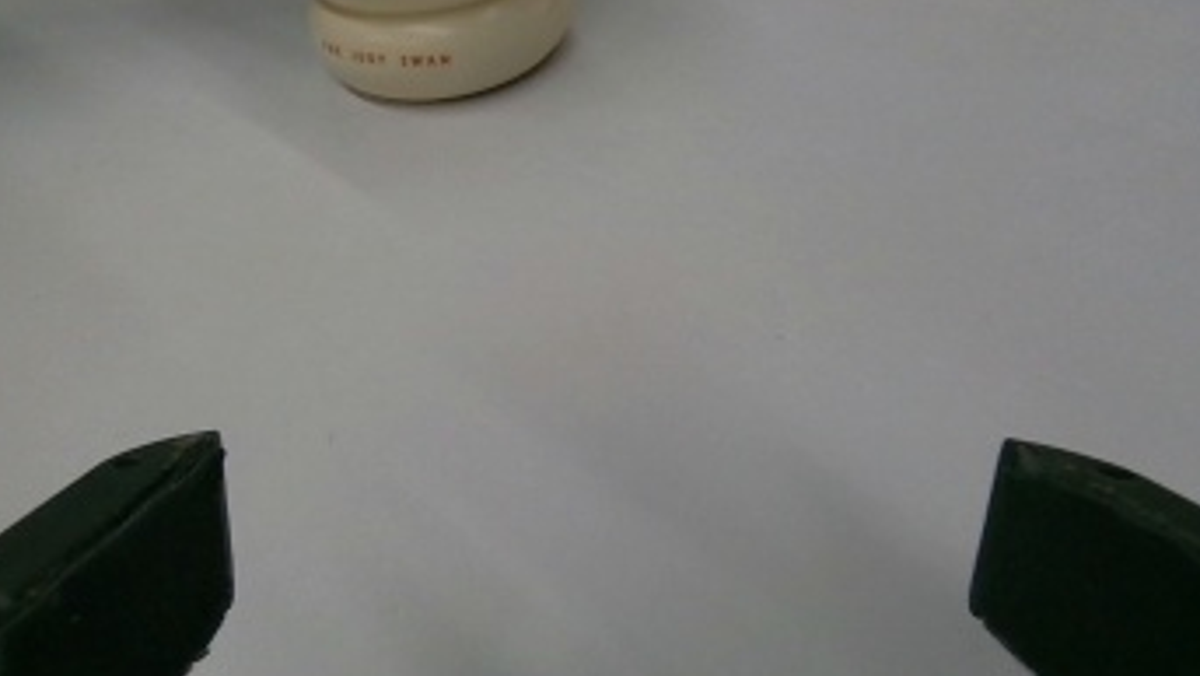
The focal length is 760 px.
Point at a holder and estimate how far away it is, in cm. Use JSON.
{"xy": [439, 40], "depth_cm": 26.2}
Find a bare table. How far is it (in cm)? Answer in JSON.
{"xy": [572, 415], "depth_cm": 18.4}
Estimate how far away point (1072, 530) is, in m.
0.071
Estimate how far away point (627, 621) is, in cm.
15.0
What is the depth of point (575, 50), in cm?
30.0
